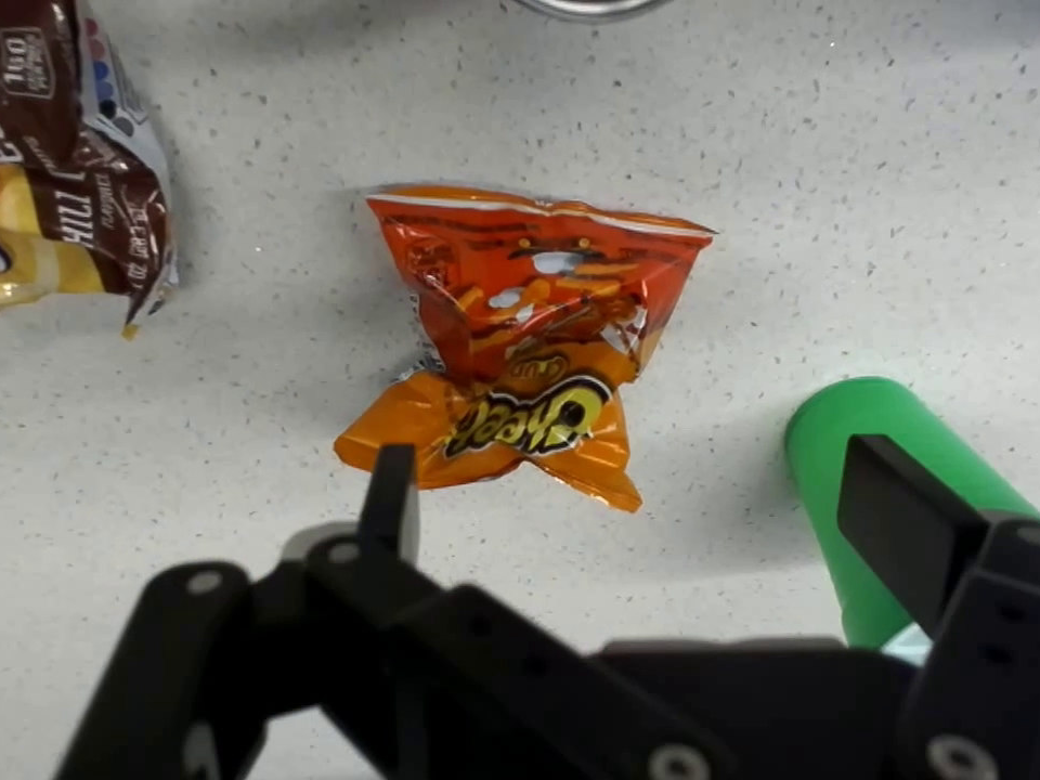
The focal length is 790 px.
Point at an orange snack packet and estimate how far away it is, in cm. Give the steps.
Pixel: (544, 280)
Endpoints: (505, 473), (543, 202)
Apparent size = √((543 − 505)² + (473 − 202)²) = 274 px
Physical size ≈ 9.3 cm
Distance from the camera = focal length × physical size / apparent size = 790 × 9.3 / 274 = 26.8 cm
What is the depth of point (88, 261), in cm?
24.6
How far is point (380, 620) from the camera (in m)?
0.10
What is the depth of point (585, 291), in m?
0.25
